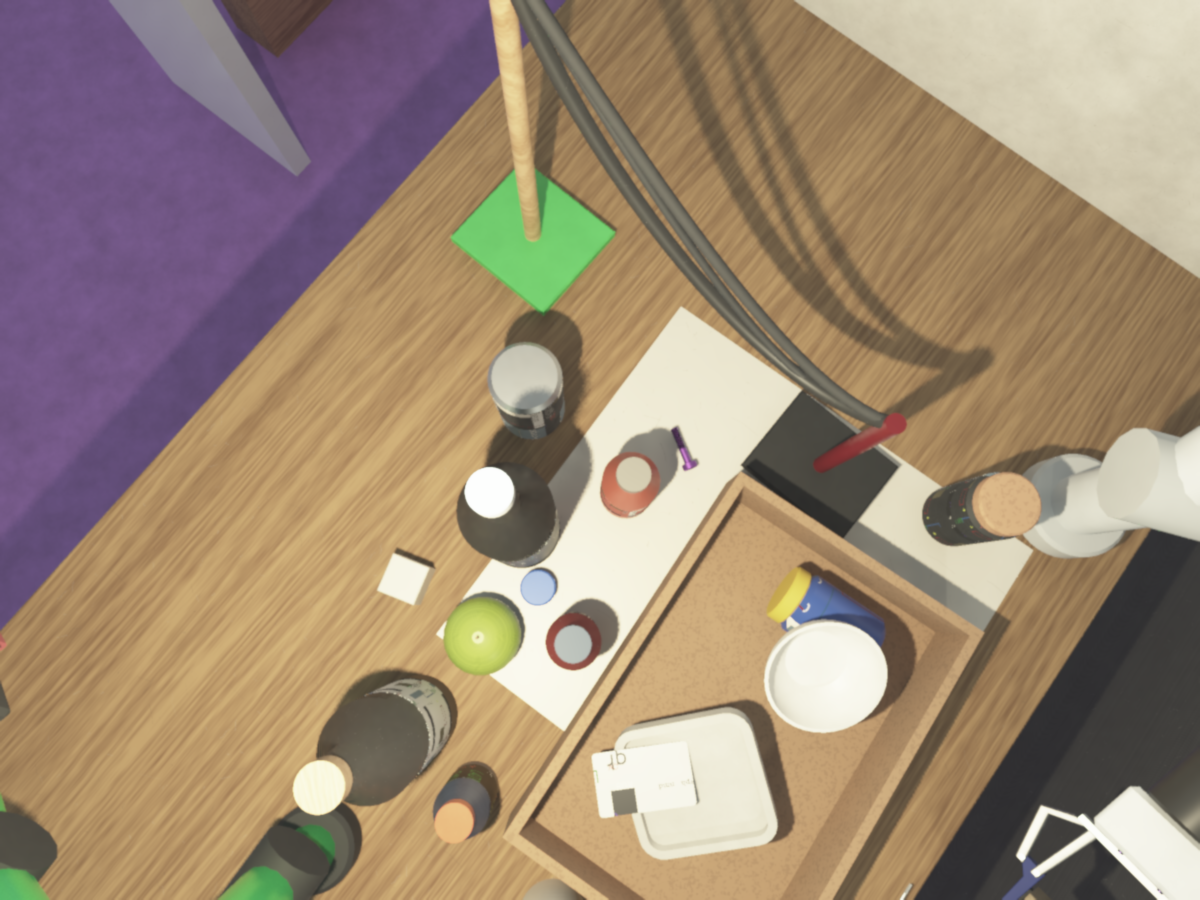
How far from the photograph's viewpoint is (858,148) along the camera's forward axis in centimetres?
89.7

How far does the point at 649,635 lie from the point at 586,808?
170 mm

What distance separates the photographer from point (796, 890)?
736 millimetres

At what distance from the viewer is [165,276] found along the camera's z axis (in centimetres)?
182.7

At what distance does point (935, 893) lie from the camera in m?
1.110

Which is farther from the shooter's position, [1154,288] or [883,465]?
[1154,288]

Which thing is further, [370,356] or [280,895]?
[370,356]

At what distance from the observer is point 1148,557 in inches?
47.33

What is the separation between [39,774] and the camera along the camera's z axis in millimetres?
762

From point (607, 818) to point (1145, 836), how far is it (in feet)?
1.458

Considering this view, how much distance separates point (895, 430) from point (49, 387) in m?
1.837

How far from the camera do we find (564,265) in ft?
2.782

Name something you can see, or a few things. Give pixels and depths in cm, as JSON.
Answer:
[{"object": "jar", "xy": [982, 510], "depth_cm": 70.5}, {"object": "block", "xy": [406, 579], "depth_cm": 76.5}]

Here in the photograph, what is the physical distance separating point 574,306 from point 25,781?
2.273ft

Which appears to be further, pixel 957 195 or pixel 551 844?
pixel 957 195

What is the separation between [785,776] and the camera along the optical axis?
0.774 meters

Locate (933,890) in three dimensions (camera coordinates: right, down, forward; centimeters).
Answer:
(45.8, 60.4, 111.8)

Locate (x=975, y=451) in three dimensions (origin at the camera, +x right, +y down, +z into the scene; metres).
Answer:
(0.387, 0.002, 0.839)
